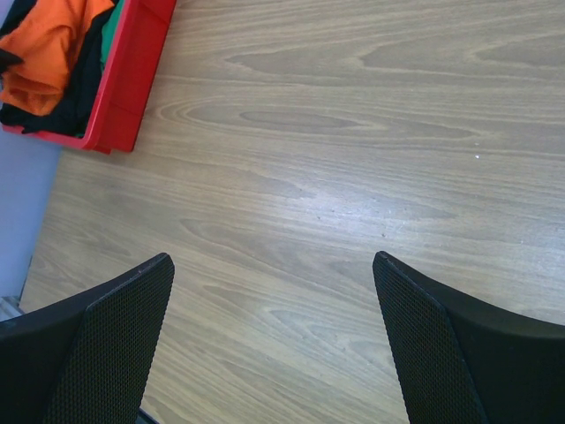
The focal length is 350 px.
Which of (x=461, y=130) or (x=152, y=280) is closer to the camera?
(x=152, y=280)

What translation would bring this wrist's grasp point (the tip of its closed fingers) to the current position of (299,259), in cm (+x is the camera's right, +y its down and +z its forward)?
(2.1, 2.7, 21.1)

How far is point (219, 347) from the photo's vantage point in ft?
1.293

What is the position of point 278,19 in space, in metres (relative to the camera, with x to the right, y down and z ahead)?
(-0.008, -0.238, 0.422)

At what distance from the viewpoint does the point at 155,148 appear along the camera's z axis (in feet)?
1.643

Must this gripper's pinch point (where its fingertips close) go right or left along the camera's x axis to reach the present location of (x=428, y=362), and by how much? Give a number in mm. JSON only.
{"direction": "right", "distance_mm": 45}

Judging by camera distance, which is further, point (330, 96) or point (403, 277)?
point (330, 96)

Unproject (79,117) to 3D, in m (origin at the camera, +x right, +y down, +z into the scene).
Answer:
(-0.312, -0.145, 0.520)

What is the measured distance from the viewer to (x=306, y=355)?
0.341 m

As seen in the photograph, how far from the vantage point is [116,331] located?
0.327 ft

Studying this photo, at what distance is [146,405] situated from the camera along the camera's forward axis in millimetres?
438

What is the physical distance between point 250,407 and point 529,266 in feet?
0.970

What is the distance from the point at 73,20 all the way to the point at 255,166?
1.301 feet

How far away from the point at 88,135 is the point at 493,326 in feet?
1.653

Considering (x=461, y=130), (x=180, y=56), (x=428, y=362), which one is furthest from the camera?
(x=180, y=56)

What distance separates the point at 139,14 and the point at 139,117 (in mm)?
139

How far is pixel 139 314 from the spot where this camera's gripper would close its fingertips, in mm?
56

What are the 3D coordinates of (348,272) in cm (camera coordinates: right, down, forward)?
(6.1, 5.6, 33.2)

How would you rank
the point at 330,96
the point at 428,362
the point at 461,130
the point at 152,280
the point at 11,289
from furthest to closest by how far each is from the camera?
the point at 11,289 > the point at 330,96 > the point at 461,130 > the point at 152,280 > the point at 428,362

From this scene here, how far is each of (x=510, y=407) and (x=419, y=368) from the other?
0.124ft

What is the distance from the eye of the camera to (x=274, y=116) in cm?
40.2

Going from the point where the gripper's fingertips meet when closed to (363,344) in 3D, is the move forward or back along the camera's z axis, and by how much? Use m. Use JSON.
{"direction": "forward", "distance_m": 0.166}

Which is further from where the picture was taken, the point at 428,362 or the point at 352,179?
the point at 352,179

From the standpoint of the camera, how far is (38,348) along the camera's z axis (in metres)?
0.069

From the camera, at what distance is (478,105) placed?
0.296 metres

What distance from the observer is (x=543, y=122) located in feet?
0.889

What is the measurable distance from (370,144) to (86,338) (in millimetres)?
304
